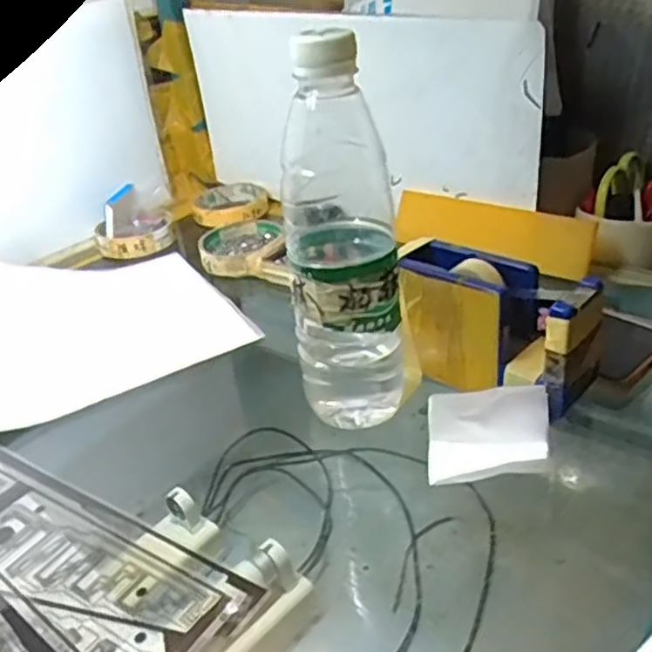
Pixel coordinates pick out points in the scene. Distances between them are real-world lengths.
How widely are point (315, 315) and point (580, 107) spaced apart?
16.18 inches

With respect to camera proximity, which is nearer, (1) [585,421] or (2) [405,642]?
(2) [405,642]

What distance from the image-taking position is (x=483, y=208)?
610mm

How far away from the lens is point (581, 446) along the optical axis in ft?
2.046

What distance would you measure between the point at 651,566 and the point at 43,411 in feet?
1.539

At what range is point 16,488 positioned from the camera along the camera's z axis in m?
0.409

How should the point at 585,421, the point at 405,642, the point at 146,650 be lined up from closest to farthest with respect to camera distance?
1. the point at 146,650
2. the point at 405,642
3. the point at 585,421

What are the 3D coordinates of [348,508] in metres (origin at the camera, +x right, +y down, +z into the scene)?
(0.020, 0.161, 0.597)

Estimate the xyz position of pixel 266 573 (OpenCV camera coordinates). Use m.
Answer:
(-0.042, 0.172, 0.471)

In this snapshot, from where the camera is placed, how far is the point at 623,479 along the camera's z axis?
589mm

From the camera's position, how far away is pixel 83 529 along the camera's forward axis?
37.6 centimetres

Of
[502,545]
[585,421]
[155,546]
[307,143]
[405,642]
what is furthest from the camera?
[585,421]

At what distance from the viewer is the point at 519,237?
59.9 cm

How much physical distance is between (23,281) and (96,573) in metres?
0.345

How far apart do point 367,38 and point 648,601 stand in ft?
1.682

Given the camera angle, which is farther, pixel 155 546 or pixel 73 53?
pixel 73 53

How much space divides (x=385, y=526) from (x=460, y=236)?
0.273 metres

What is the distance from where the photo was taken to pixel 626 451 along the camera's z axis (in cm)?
62.3

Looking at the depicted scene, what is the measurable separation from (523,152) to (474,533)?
0.320 m

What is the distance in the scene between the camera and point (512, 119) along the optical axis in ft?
1.830

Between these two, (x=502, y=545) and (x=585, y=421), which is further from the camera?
(x=585, y=421)

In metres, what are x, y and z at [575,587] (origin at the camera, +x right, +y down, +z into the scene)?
(0.191, 0.199, 0.516)

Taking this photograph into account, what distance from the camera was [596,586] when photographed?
0.515 metres
